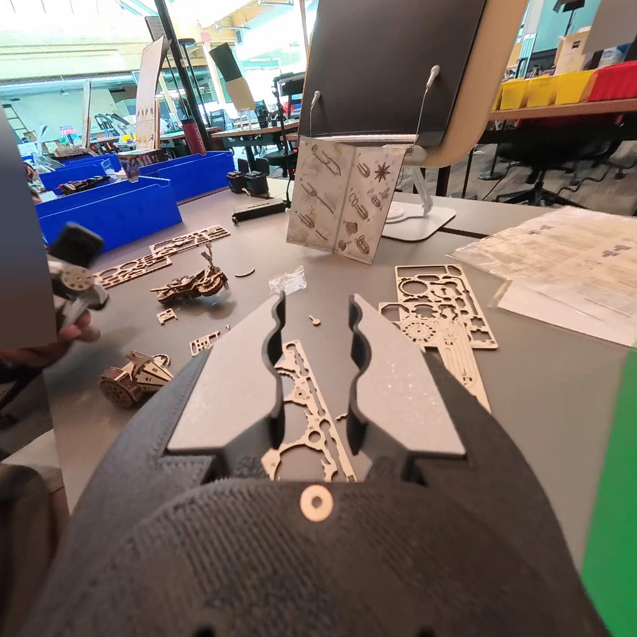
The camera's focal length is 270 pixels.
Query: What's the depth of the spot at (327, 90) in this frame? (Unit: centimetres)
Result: ~45.2 cm
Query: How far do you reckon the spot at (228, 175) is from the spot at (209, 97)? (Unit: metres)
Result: ~5.592 m
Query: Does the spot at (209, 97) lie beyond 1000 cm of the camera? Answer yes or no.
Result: no
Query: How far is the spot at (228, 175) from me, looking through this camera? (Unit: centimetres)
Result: ~88.1 cm
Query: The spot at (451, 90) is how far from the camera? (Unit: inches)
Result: ~13.1 in
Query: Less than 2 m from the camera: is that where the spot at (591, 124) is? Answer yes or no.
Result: yes
